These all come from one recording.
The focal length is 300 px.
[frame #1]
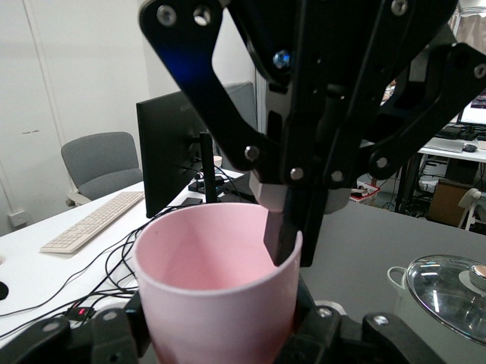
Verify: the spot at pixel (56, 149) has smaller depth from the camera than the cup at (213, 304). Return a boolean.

False

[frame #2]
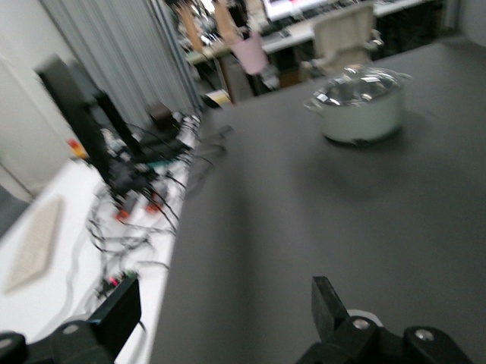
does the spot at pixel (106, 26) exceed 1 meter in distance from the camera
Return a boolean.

True

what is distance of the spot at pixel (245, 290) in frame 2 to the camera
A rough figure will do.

The z-distance from the camera to the spot at pixel (245, 290) in frame 2 is 0.6 meters.

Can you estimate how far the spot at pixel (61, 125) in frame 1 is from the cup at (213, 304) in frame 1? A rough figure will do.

The distance separating the cup at (213, 304) in frame 1 and the spot at pixel (61, 125) in frame 1 is roughly 2.4 meters.

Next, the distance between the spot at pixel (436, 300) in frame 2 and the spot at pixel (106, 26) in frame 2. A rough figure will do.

The distance of the spot at pixel (436, 300) in frame 2 from the spot at pixel (106, 26) in frame 2 is about 2.6 meters.

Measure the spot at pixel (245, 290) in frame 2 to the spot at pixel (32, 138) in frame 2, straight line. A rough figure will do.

Between the spot at pixel (245, 290) in frame 2 and the spot at pixel (32, 138) in frame 2, the distance is 2.3 meters.

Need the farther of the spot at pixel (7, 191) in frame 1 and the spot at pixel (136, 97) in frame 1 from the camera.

Between the spot at pixel (7, 191) in frame 1 and the spot at pixel (136, 97) in frame 1, the more distant from the lens is the spot at pixel (136, 97) in frame 1.

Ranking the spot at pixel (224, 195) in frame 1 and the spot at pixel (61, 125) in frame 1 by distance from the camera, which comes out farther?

Of the spot at pixel (224, 195) in frame 1 and the spot at pixel (61, 125) in frame 1, the one sitting further away is the spot at pixel (61, 125) in frame 1.

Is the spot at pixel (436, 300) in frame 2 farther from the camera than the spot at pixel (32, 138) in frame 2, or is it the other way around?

Looking at the spot at pixel (436, 300) in frame 2 and the spot at pixel (32, 138) in frame 2, the one further back is the spot at pixel (32, 138) in frame 2.

